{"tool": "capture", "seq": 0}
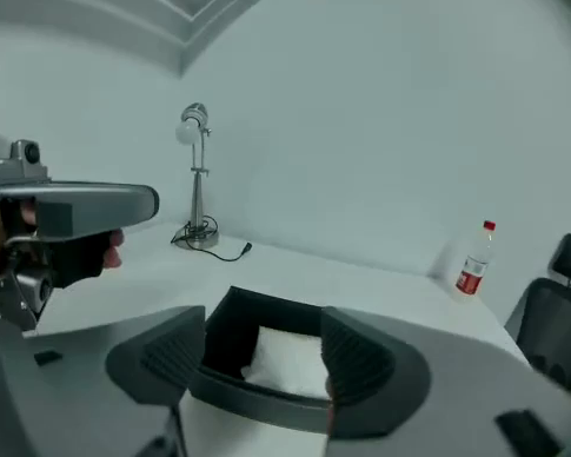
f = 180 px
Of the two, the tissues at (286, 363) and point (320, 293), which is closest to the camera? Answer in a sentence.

That would be the tissues at (286, 363).

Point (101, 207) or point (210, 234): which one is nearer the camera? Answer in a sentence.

Pretty sure it's point (101, 207).

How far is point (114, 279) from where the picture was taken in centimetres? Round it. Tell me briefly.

About 30cm from the camera.

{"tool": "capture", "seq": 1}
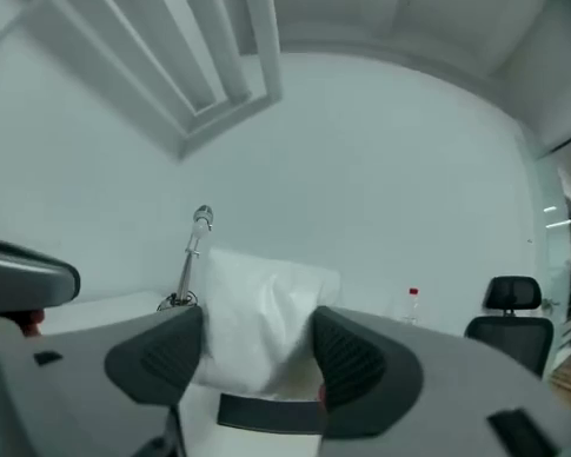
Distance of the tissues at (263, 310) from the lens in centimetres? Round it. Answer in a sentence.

The camera is 9cm from the tissues at (263, 310).

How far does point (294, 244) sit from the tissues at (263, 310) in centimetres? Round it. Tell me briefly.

Approximately 64cm.

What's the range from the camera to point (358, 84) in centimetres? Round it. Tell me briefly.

Depth: 84cm.

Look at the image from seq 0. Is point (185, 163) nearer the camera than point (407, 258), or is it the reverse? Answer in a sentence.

I'd say point (407, 258).

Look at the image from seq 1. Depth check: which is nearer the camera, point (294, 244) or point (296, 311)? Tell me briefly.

Going with point (296, 311).

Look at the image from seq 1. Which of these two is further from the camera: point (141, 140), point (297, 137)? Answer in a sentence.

Point (297, 137) is further away.

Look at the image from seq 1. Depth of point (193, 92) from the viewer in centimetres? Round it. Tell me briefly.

Somewhere near 76cm.

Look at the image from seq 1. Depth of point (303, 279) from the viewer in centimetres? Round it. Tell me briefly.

About 10cm from the camera.

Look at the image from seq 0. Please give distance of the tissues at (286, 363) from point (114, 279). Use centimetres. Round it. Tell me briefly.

42cm or so.

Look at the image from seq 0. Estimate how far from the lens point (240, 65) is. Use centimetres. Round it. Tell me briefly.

Approximately 49cm.

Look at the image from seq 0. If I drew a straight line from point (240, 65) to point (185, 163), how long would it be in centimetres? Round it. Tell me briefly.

About 45cm apart.

